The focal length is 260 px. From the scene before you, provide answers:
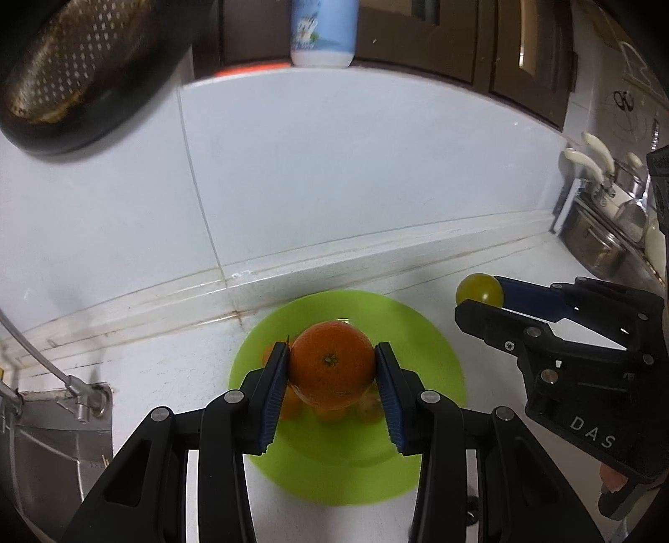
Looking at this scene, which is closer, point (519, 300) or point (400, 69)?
point (519, 300)

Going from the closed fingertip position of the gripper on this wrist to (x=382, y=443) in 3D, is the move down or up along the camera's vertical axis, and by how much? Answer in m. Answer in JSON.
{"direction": "down", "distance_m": 0.101}

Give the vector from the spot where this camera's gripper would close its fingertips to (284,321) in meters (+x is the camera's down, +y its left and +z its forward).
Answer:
(0.004, 0.048, 0.129)

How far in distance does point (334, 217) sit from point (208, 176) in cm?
13.4

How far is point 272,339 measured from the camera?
0.25 m

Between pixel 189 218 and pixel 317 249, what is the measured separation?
141mm

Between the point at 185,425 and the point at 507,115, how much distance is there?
0.42m

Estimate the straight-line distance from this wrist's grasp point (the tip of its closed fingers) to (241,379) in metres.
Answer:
0.12

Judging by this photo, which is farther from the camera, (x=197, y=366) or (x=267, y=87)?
(x=197, y=366)

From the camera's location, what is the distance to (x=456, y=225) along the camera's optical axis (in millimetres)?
337

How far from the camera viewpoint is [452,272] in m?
0.35

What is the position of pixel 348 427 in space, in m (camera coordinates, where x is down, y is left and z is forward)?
(0.124, -0.014, 0.196)

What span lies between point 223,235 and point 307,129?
0.413 feet

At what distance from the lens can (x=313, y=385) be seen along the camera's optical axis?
0.09 meters

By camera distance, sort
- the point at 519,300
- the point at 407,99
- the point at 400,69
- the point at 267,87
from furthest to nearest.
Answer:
the point at 400,69 > the point at 407,99 > the point at 267,87 > the point at 519,300

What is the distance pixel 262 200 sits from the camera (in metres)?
0.22

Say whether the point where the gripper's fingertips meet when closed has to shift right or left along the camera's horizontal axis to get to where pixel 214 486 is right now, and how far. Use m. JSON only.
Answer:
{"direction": "left", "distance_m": 0.026}

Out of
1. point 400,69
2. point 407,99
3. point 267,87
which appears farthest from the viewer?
point 400,69

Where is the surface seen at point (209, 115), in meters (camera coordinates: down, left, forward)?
(-0.129, 0.094, 0.149)

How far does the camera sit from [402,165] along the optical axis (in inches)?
9.63

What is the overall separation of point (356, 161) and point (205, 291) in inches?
8.11

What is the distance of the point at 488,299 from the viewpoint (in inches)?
4.73

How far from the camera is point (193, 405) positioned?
20.5 cm

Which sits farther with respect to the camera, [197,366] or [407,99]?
[197,366]

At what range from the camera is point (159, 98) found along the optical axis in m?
0.12

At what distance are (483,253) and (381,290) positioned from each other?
0.697 feet

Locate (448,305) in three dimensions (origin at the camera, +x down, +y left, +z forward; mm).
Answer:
(27, -149, 302)
